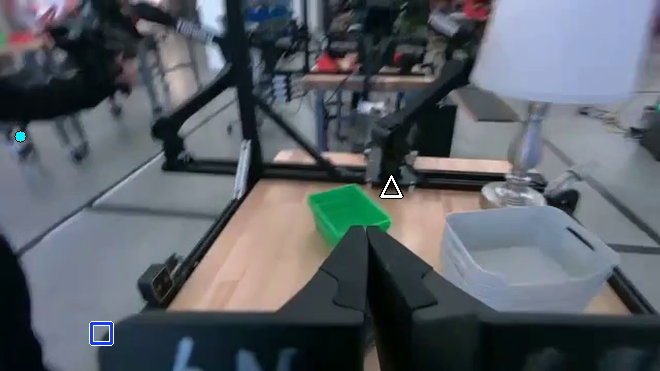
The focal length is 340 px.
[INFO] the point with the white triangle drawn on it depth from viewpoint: 2.8 feet
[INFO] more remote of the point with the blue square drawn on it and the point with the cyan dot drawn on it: The point with the cyan dot drawn on it
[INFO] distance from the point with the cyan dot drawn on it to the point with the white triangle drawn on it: 11.3 feet
